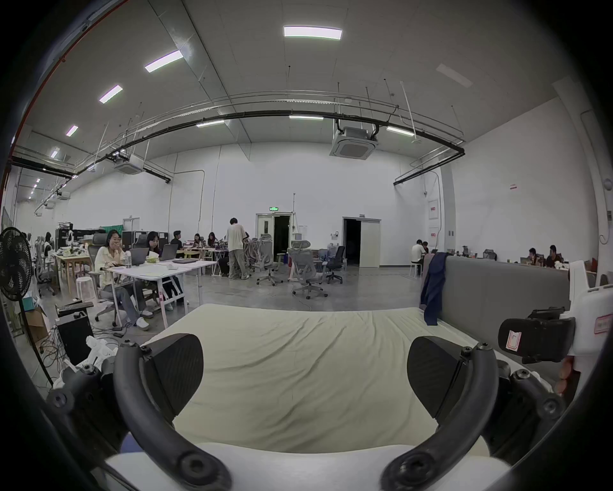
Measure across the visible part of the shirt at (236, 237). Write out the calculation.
Real size: about 69.2 cm
Edge pixels: (235, 223), (237, 249)
Apparent size = sqrt((237 - 235)^2 + (249 - 223)^2) = 26 px
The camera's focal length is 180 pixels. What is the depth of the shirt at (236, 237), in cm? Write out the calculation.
Distance = focal length * real size / apparent size = 180 * 69.2 / 26 = 479.1 cm
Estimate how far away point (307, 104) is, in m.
4.479
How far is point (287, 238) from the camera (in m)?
7.378
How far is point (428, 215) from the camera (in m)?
7.323
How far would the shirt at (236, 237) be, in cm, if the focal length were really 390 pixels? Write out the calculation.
Distance = focal length * real size / apparent size = 390 * 69.2 / 26 = 1038.0 cm
